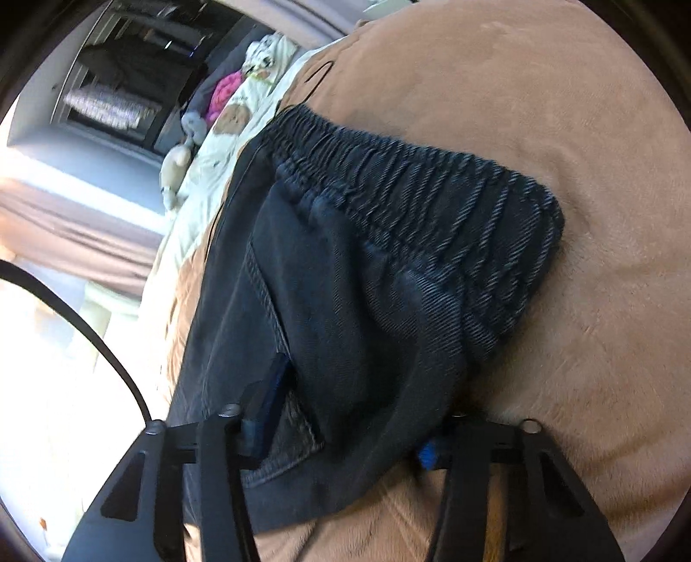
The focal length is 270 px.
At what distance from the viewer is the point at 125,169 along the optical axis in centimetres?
121.7

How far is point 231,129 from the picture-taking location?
102.9 centimetres

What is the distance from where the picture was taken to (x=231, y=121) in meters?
1.003

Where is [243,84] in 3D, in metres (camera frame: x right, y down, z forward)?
(-0.446, -0.939, 0.901)

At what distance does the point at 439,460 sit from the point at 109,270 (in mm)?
1824

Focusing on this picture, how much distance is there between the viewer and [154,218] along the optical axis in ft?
3.977

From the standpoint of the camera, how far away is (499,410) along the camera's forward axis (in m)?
0.075

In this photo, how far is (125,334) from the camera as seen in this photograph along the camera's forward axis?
3.962 feet

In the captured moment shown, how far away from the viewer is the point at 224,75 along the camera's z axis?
37.36 inches

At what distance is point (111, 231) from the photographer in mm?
1073

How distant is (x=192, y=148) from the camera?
42.56 inches

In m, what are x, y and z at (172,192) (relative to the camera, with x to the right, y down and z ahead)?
(-0.855, -0.509, 1.105)

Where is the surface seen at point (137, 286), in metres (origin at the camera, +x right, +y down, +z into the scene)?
(-1.254, -0.045, 1.319)

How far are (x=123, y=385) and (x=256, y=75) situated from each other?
5.294 ft
